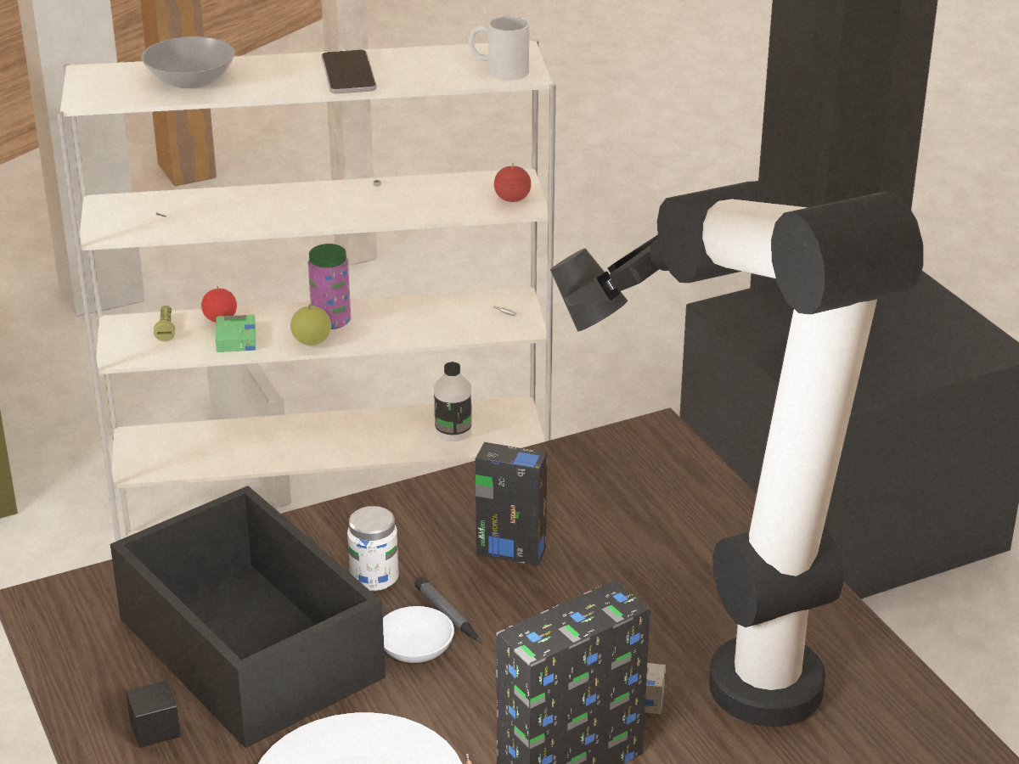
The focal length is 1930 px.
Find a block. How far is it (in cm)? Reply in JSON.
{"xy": [153, 714], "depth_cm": 223.8}
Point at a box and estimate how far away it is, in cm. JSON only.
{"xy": [574, 682], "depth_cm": 211.1}
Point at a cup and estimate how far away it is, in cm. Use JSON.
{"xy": [576, 278], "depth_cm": 256.4}
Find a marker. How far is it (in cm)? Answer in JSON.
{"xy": [446, 608], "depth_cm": 244.9}
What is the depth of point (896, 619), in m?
3.598
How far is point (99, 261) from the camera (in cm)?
448.0
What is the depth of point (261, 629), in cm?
243.3
